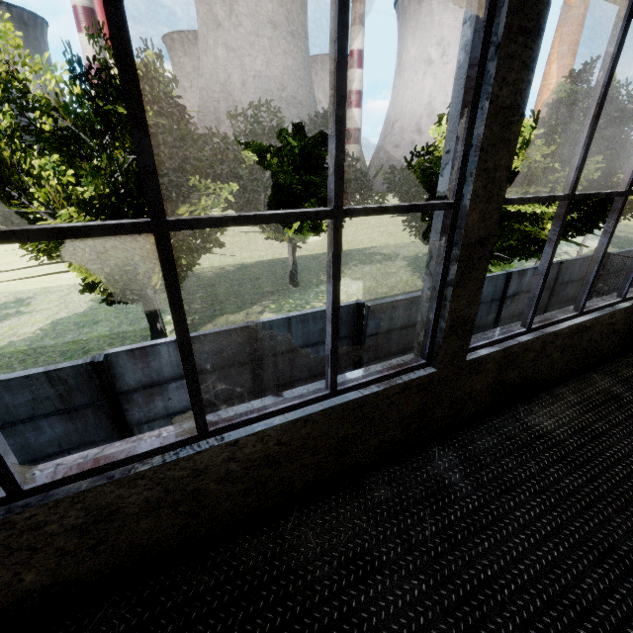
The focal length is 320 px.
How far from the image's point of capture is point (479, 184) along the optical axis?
2.07 m

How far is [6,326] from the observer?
15.1 meters

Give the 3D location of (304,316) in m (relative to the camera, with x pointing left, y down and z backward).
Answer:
(0.30, 0.01, -7.61)

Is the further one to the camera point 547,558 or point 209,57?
point 209,57

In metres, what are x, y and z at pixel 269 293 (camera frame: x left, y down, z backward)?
(2.82, -1.40, -19.02)

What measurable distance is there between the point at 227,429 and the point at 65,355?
1445 cm

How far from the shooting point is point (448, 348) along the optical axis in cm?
263

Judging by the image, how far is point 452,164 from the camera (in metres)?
2.09

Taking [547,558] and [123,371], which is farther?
[123,371]

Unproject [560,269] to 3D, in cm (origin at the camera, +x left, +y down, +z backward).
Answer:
(-898, -173, -1166)

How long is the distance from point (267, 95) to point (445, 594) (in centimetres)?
7122

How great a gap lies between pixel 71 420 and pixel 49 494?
559 cm

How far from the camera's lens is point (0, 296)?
18672 millimetres

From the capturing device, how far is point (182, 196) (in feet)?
25.2

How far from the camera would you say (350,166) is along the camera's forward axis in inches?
788

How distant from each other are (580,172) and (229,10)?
246 ft

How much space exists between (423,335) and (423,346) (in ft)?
0.32

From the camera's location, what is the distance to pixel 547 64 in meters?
53.9

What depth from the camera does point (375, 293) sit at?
747 inches

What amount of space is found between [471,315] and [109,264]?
10261mm

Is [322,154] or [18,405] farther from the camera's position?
[322,154]

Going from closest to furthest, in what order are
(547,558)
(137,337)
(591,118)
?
(547,558) → (591,118) → (137,337)

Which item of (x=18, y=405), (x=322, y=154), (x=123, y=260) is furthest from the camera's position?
(x=322, y=154)
